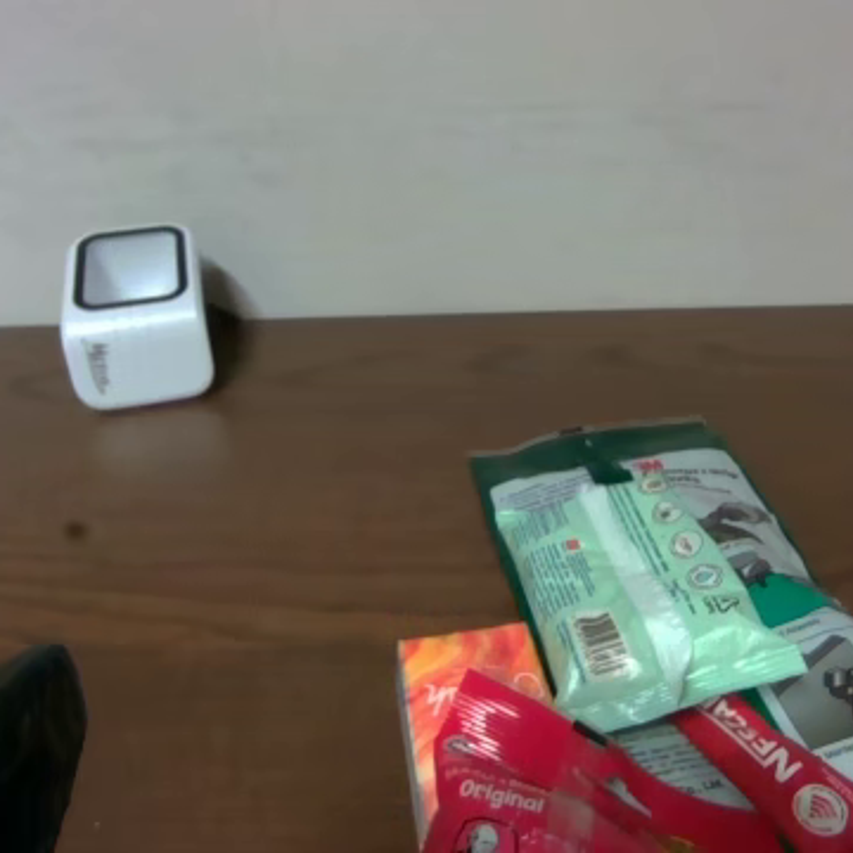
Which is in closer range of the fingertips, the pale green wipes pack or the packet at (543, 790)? the packet
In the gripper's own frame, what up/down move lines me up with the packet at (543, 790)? down by 117 mm
